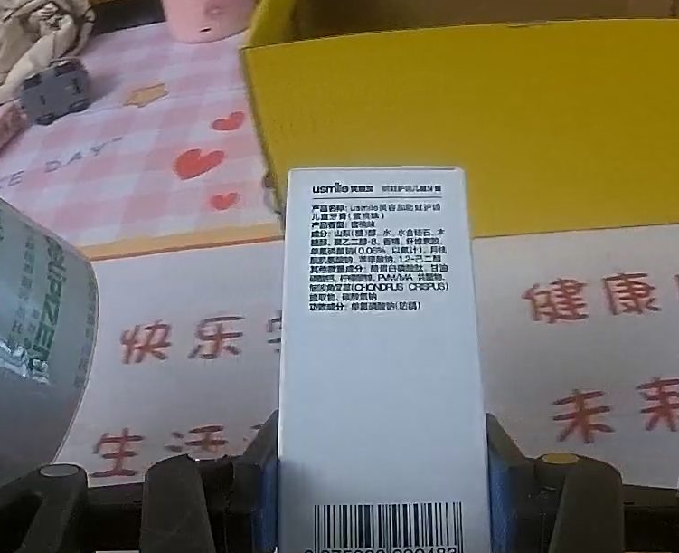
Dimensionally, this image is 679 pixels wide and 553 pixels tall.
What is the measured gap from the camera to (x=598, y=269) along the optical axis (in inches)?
12.31

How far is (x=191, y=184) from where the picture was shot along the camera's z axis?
0.415 metres

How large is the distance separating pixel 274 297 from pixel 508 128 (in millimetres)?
139

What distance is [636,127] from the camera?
0.937 ft

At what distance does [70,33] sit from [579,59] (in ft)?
1.660

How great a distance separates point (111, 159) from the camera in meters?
0.453

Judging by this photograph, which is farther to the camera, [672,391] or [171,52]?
[171,52]

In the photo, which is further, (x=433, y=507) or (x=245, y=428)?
(x=245, y=428)

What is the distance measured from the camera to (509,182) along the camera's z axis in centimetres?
31.3

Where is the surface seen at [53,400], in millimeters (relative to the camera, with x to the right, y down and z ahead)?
(-60, 26, 131)

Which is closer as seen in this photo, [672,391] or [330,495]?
[330,495]

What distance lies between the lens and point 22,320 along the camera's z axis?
0.414 ft

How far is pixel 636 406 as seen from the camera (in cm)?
25.7

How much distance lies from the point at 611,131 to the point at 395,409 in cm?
22.6

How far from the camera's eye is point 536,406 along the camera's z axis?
0.874ft

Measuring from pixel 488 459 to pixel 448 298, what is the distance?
0.031 m

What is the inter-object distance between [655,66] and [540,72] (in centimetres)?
5.3

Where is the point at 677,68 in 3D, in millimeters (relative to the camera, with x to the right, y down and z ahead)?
(148, -92, 261)

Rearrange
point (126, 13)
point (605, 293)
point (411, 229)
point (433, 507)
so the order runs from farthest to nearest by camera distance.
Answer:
point (126, 13), point (605, 293), point (411, 229), point (433, 507)

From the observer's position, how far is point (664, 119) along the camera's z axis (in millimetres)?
281

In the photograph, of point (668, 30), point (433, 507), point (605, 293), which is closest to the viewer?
point (433, 507)

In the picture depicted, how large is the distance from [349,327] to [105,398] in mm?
218

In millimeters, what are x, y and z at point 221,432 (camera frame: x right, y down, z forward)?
(-51, 66, 282)
